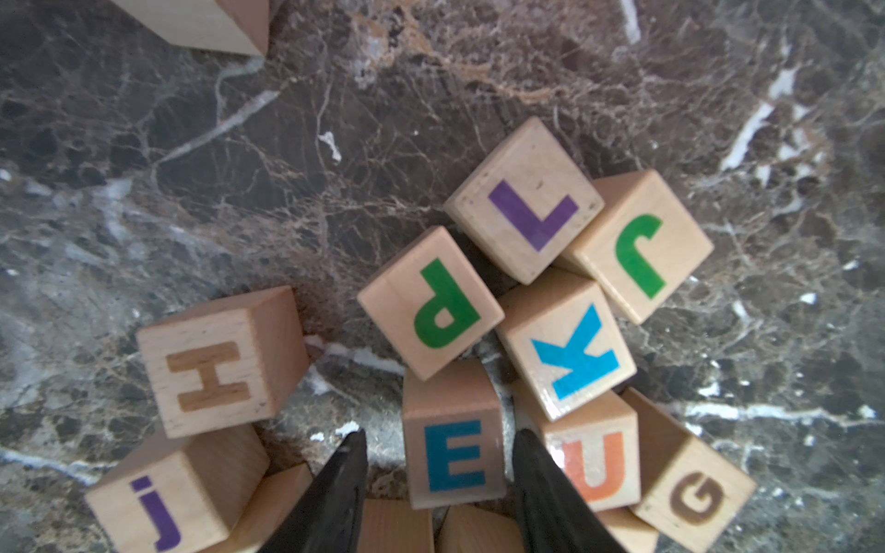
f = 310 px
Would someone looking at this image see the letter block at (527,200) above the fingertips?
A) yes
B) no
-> A) yes
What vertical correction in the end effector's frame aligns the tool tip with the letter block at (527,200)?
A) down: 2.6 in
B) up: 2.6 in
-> B) up: 2.6 in
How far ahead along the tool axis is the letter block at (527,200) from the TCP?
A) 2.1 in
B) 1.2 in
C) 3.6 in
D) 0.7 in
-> D) 0.7 in
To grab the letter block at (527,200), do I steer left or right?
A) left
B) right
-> B) right
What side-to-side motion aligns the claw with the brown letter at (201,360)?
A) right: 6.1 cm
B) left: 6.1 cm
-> B) left: 6.1 cm
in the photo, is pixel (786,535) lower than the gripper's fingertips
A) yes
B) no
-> A) yes
